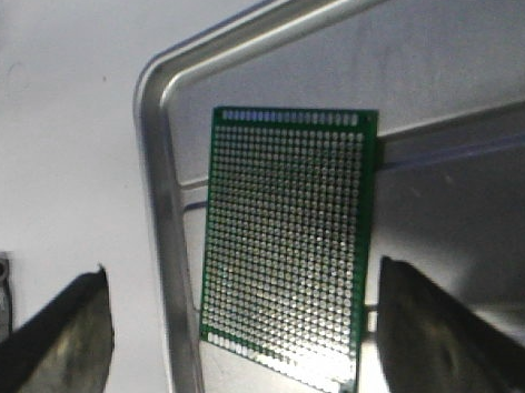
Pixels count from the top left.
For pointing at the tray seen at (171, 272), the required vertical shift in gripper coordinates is down.
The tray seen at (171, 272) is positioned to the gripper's left.
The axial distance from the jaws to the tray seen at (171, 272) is 6.9 cm.
